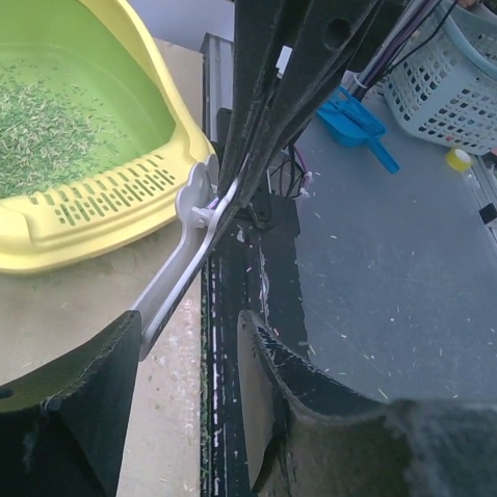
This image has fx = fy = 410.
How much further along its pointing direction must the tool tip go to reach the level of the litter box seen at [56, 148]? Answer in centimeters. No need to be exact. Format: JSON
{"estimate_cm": 32}

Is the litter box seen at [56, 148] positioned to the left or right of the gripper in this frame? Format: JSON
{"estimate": "left"}

